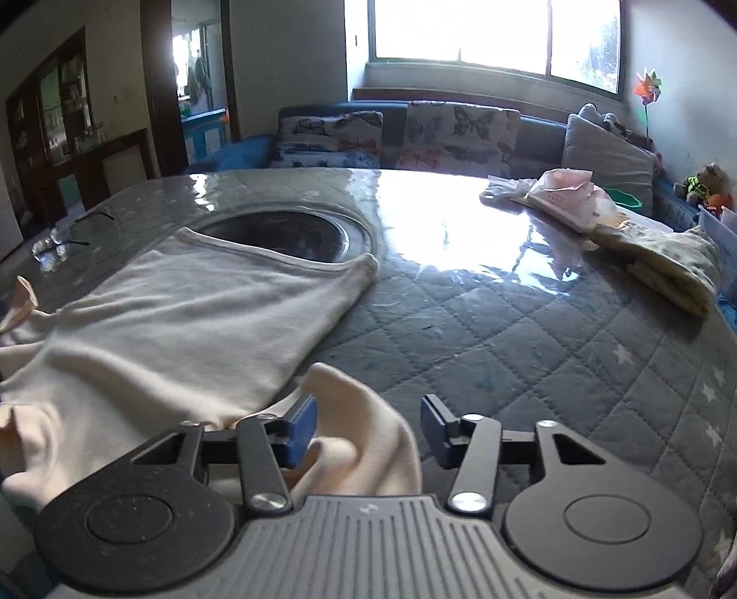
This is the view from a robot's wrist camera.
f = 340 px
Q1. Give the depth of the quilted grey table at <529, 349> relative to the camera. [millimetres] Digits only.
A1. 230

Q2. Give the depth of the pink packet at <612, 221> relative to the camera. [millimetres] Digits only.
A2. 380

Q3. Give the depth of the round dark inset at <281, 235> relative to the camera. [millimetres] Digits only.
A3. 393

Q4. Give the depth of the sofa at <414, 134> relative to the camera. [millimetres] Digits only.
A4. 1624

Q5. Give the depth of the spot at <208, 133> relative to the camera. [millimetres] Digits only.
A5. 2941

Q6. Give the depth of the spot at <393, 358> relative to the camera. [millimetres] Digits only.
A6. 228

